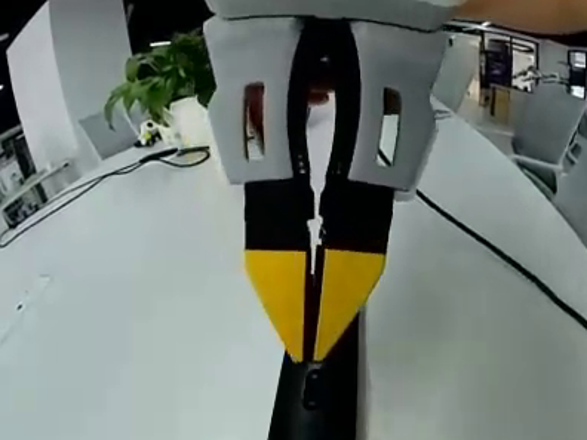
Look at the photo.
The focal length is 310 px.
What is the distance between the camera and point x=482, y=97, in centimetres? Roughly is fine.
Close to 355 centimetres.

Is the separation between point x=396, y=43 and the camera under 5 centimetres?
no

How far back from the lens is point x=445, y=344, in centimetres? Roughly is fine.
I'd estimate 15 centimetres.

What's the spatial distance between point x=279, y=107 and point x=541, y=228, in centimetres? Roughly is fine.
I'd say 28 centimetres.

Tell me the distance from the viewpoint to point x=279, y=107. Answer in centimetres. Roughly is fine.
Approximately 9 centimetres.

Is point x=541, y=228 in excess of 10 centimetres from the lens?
yes

